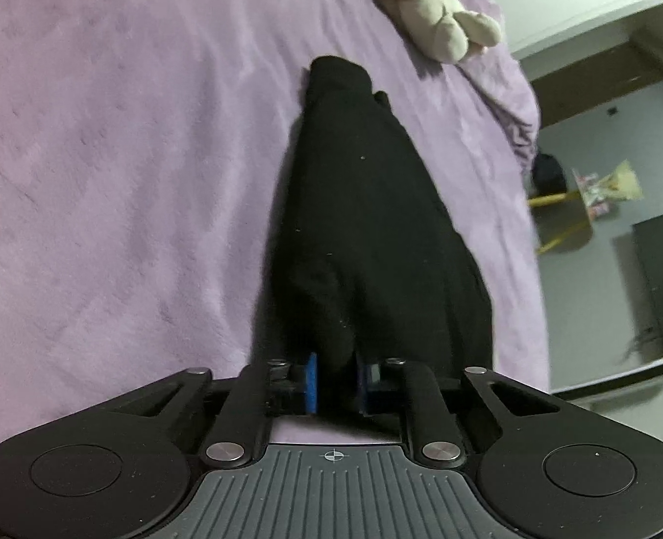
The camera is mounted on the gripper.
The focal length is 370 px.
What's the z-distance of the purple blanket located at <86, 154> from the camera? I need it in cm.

13.3 cm

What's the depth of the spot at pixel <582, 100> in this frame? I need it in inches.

98.1 in

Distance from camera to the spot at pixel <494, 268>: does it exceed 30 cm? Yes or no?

Yes

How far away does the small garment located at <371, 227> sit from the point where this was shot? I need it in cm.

20.6 cm

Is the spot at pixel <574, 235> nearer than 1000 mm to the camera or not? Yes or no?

No

